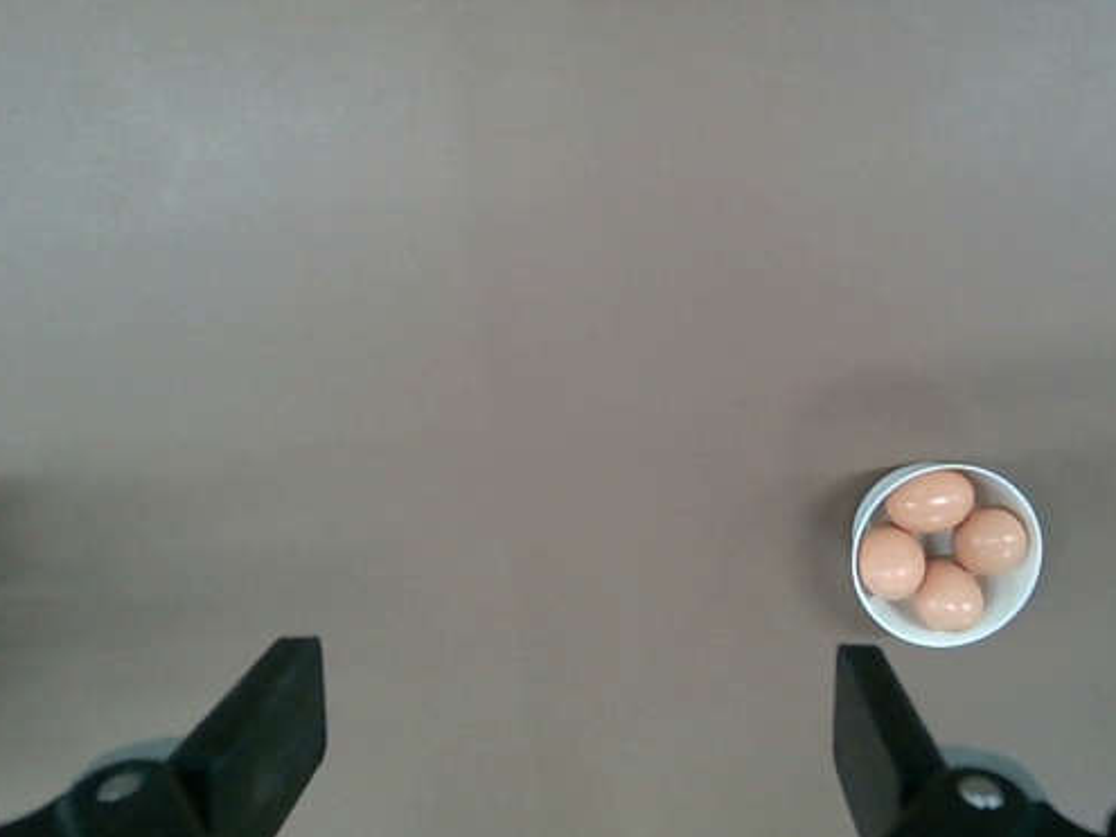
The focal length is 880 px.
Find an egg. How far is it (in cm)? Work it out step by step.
Position in the image: (891, 556)
Edge pixels: (892, 526), (892, 598)
Size in pixels = 598 - 526 = 72 px
True size ≈ 4.3 cm
Depth = focal length × true size / size in pixels = 880 × 4.3 / 72 = 52.6 cm
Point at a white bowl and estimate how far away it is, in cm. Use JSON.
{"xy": [1006, 594], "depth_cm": 54.3}
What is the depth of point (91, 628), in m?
0.577
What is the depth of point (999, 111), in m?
0.537
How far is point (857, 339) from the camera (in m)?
0.557
